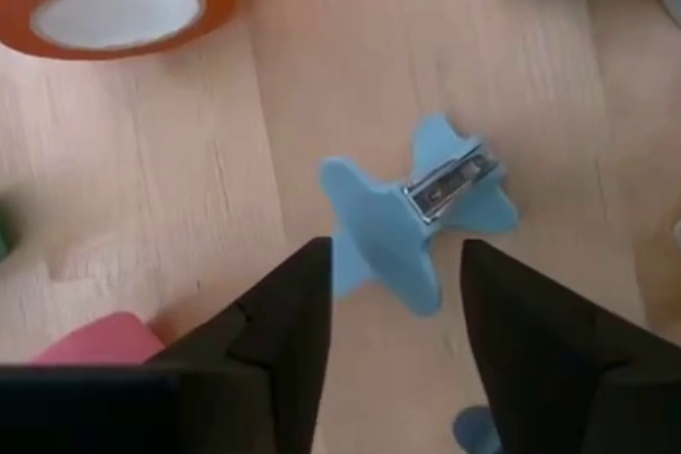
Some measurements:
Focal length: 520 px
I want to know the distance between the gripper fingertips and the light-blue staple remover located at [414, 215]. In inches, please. 0.4
